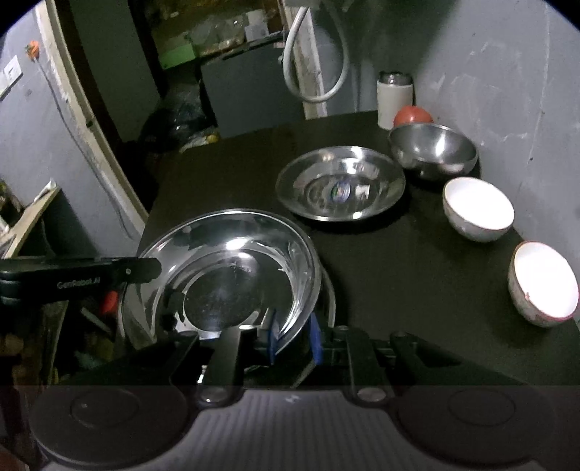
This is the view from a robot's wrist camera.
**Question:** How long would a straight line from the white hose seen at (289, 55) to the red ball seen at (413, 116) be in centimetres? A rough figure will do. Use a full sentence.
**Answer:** Measured in 3D, the distance from the white hose seen at (289, 55) to the red ball seen at (413, 116) is 34 cm.

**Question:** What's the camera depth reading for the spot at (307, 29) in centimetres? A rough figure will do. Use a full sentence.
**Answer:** The spot at (307, 29) lies at roughly 55 cm from the camera.

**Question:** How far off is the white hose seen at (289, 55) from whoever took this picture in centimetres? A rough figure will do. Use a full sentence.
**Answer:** From the viewpoint of this photo, the white hose seen at (289, 55) is 50 cm away.

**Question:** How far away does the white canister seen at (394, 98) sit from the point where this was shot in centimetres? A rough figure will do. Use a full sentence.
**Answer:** The z-distance from the camera to the white canister seen at (394, 98) is 39 cm.

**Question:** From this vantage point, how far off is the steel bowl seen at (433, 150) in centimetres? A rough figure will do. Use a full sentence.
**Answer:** The steel bowl seen at (433, 150) is at a depth of 33 cm.

